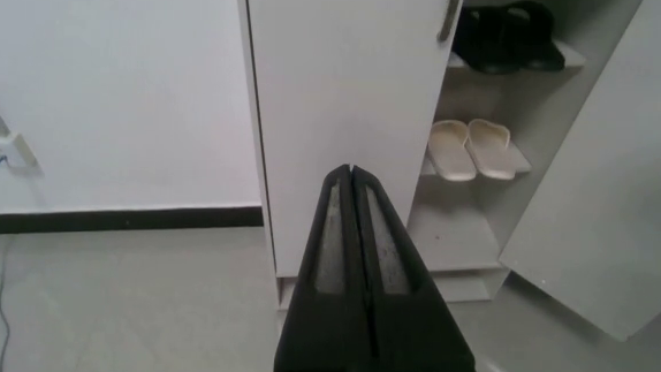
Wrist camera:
<question>Is it more than 0.44 m from the camera to the spot at pixel 579,253?</question>
<answer>Yes.</answer>
<question>I need to know which of the spot at pixel 0,283 and the spot at pixel 417,108 is farther from the camera.</question>
<answer>spot at pixel 0,283</answer>
<question>What's the depth to the spot at pixel 610,260? Answer in m. Leave out the unit.</question>
<answer>0.674</answer>
<question>Depth reading at the spot at pixel 172,346? Answer in m. Leave out the unit.</question>
<answer>0.845</answer>
<question>Give me the range from the camera to the spot at pixel 576,89. Answer in m. Leave out the unit.</question>
<answer>0.633</answer>
